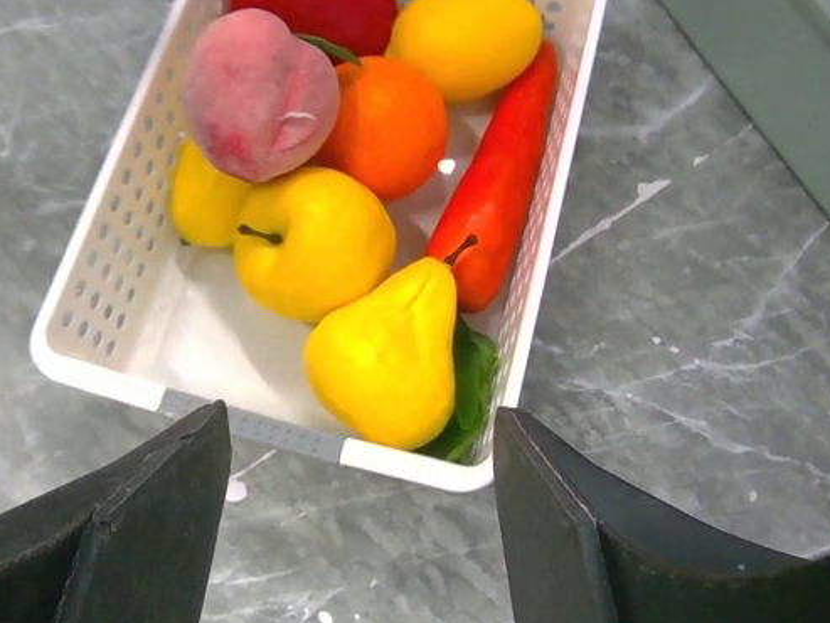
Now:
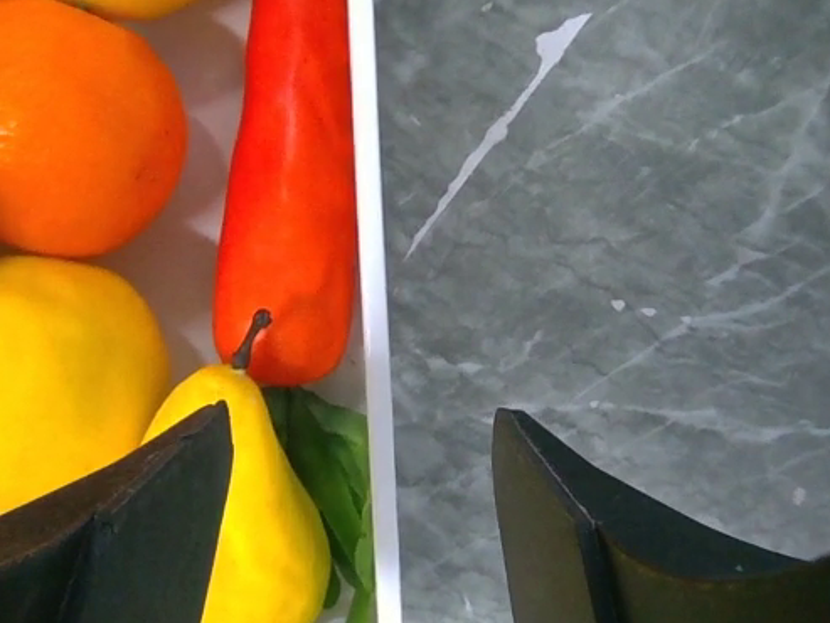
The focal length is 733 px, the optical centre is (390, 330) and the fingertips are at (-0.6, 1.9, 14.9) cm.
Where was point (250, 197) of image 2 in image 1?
[472, 193]
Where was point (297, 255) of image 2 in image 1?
[491, 227]
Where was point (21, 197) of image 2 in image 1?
[371, 139]
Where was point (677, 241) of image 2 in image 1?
[699, 314]
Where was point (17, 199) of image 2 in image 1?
[368, 140]
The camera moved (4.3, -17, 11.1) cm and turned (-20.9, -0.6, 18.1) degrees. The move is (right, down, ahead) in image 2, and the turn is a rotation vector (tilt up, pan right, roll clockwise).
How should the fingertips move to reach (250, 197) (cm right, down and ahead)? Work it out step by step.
Match in image 1: (472, 193)
Lens distortion: small
Corrected for the turn = (472, 193) rotated by (20.9, 0.6, -18.1) degrees = (392, -139)
Disparity in y = -139 - 197 = -336 px
Pixels from centre = -139 - 330 = -469 px
Depth = (focal length * move down - pixels from centre * move ahead) / disparity = (733 * (-17) - (-469) * 11.1) / (-336) = (-12461 - (-5205.9)) / (-336) = -7255.1 / (-336) = 21.6 cm
Right of the camera = (x - centre x) * depth / focal length = (250 - 390) * 21.6 / 733 = -4.1 cm
Down from the camera = (y - centre y) * depth / focal length = (197 - 330) * 21.6 / 733 = -3.9 cm
From the fingertips = (right, down, depth) - fingertips = (-4.1, -3.9, 21.6) - (-0.6, 1.9, 14.9) = (-3.5, -5.8, 6.7) cm
Between the fingers? no
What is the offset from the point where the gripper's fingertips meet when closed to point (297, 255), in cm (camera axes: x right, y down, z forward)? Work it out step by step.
Match in image 1: (491, 227)
Lens distortion: small
Corrected for the turn = (491, 227) rotated by (20.9, 0.6, -18.1) degrees = (425, -104)
Disparity in y = -104 - 255 = -359 px
Pixels from centre = -104 - 330 = -434 px
Depth = (focal length * move down - pixels from centre * move ahead) / disparity = (733 * (-17) - (-434) * 11.1) / (-359) = (-12461 - (-4817.4)) / (-359) = -7643.6 / (-359) = 21.3 cm
Right of the camera = (x - centre x) * depth / focal length = (297 - 390) * 21.3 / 733 = -2.7 cm
Down from the camera = (y - centre y) * depth / focal length = (255 - 330) * 21.3 / 733 = -2.2 cm
From the fingertips = (right, down, depth) - fingertips = (-2.7, -2.2, 21.3) - (-0.6, 1.9, 14.9) = (-2.1, -4.1, 6.4) cm
Between the fingers? no
